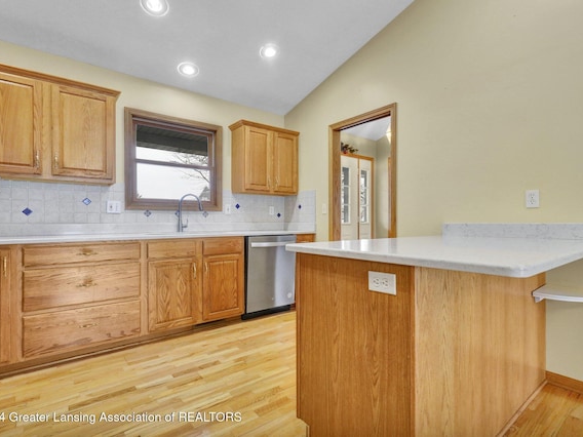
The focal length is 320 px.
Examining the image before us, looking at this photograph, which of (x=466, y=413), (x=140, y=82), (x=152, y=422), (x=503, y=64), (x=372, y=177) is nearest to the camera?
(x=466, y=413)

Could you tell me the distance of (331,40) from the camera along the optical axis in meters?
3.10

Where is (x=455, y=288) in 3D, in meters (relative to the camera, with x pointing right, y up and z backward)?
(0.62, -0.27, -1.18)

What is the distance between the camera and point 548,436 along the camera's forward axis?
1493 mm

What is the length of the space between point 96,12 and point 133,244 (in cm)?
180

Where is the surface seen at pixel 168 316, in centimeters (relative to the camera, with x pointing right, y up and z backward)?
(-104, -84, -277)

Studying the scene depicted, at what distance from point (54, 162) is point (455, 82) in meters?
3.15

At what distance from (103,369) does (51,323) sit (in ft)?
1.63

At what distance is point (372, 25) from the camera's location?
2.97m

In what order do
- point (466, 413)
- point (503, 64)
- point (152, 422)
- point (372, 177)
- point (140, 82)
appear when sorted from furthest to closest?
point (372, 177) → point (140, 82) → point (503, 64) → point (152, 422) → point (466, 413)

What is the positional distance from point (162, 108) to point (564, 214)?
3492 mm

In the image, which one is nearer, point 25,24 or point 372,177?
point 25,24

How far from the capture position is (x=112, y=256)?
2.52 metres

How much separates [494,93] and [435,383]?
80.5 inches

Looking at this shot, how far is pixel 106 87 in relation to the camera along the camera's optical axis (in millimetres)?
2888

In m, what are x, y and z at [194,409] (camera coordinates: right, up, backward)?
(-0.51, -1.02, -1.72)

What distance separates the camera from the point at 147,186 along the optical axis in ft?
10.8

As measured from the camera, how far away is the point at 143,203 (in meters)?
3.24

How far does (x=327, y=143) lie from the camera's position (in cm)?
365

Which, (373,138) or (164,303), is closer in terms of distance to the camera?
(164,303)

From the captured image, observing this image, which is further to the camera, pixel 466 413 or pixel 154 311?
pixel 154 311

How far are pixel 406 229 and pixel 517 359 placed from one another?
51.9 inches

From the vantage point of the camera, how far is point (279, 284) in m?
3.45
